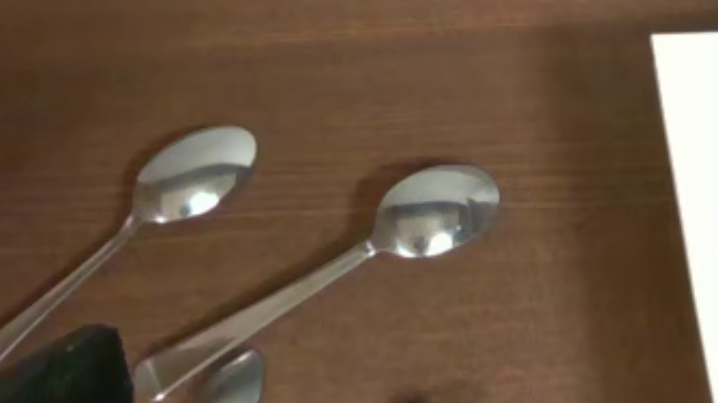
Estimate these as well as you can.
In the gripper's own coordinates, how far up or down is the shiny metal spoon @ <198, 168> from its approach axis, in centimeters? Move 10.3 centimeters down.
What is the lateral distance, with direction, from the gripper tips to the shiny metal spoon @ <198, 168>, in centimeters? Best guess: 13.0 centimeters left.
